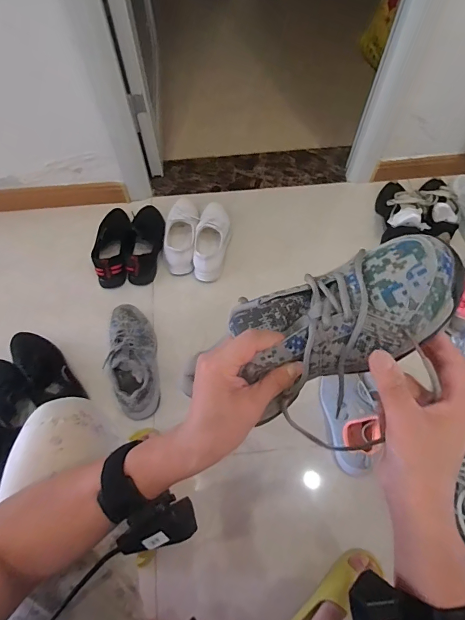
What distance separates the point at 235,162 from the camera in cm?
126.0

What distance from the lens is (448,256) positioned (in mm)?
275

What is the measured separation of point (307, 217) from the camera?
110.5cm

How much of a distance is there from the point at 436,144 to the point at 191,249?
77.5cm

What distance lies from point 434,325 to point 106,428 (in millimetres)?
358

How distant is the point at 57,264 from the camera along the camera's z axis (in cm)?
110.6

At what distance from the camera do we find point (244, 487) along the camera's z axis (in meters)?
0.828

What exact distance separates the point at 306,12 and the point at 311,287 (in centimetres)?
231.6

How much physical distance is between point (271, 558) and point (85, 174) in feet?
3.571

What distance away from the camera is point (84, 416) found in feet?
1.391

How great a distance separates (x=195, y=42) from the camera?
1.518m

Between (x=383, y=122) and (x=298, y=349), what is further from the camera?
(x=383, y=122)

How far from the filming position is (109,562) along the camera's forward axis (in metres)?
0.420

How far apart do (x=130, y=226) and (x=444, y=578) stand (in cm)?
96.5

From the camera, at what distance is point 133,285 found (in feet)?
3.487

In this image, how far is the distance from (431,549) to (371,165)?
3.662 feet

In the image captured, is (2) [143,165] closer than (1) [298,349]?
No

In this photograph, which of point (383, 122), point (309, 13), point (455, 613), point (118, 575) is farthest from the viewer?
point (309, 13)

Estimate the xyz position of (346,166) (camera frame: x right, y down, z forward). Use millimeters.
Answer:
(365, -459, 1224)

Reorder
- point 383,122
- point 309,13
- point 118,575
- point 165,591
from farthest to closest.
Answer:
point 309,13, point 383,122, point 165,591, point 118,575

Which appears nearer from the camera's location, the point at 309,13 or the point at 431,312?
the point at 431,312

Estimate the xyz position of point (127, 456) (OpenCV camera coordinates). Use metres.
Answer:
(-0.091, 0.127, 0.330)

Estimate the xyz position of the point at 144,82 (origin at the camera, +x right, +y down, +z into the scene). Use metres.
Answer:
(-0.230, -0.591, 0.992)
